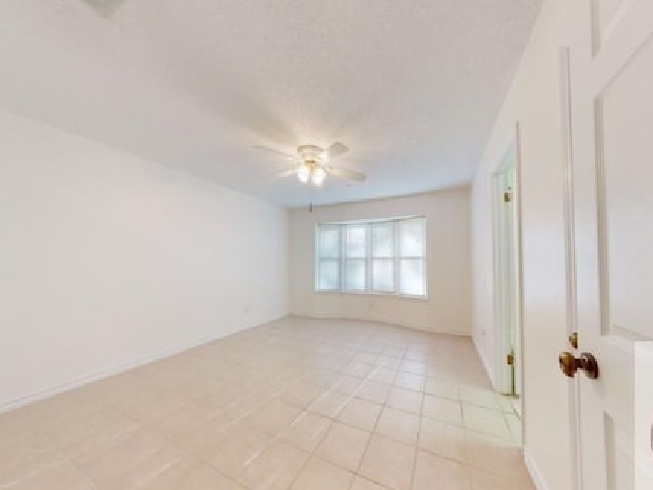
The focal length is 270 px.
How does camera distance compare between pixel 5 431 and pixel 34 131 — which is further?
pixel 34 131

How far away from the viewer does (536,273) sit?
130 centimetres

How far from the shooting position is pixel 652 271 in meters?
0.47

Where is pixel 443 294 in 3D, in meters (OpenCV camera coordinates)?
(1.83, 0.75, 3.89)

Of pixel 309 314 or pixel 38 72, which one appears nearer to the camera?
pixel 38 72

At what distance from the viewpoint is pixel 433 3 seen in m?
1.23

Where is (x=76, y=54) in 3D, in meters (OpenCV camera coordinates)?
(-1.34, -1.06, 1.78)

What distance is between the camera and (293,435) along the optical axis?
179 centimetres

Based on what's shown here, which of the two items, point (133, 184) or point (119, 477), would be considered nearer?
point (119, 477)

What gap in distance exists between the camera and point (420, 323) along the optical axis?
4081 mm

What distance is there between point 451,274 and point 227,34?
3681 millimetres

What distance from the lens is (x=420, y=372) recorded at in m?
2.59

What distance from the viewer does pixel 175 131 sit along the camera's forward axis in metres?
2.62

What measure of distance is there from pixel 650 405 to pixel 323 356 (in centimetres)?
293

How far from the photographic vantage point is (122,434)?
6.43 feet

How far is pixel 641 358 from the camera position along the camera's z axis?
48 centimetres

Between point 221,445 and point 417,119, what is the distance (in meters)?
2.67

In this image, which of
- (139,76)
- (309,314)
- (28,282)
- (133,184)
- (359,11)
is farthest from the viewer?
(309,314)

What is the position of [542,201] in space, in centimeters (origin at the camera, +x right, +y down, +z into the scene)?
(106, -21, 121)

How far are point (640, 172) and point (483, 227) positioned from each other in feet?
8.03

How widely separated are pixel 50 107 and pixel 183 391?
2.45 metres

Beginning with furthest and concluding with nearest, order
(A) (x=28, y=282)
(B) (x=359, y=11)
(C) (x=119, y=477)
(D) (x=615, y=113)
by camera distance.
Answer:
(A) (x=28, y=282)
(C) (x=119, y=477)
(B) (x=359, y=11)
(D) (x=615, y=113)

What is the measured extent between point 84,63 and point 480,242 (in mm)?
3477
